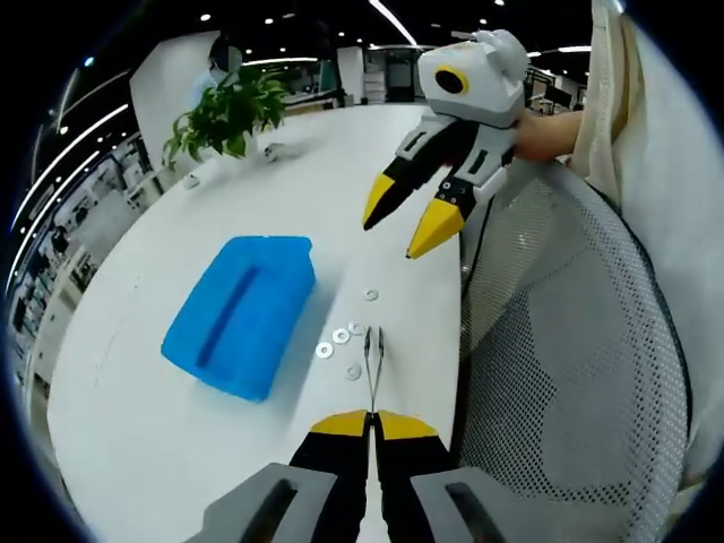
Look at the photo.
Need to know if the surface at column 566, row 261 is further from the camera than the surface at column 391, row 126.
No.
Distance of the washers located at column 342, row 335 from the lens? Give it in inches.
8.8 inches from the camera.
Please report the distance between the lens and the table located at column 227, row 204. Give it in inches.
Depth: 17.3 inches.
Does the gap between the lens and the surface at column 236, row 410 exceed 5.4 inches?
Yes.
